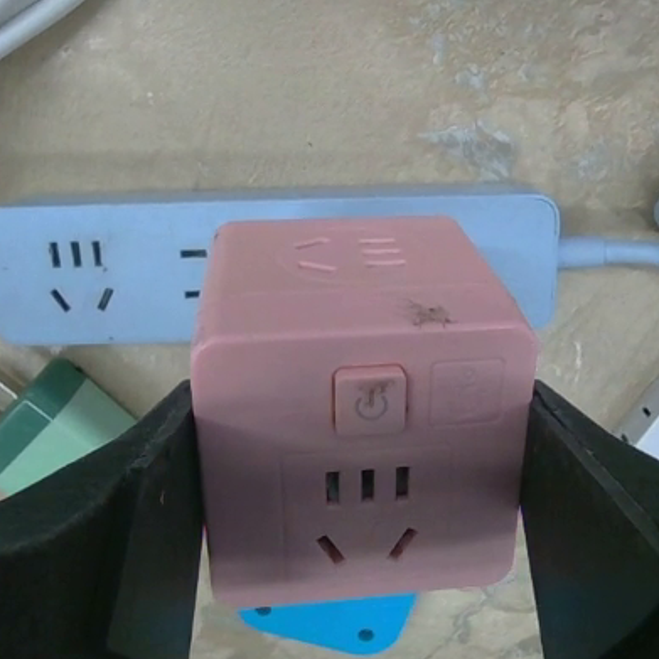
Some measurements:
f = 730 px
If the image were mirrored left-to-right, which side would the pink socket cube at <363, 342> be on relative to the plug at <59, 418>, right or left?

left

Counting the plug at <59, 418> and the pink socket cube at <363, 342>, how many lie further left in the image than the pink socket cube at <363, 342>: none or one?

one

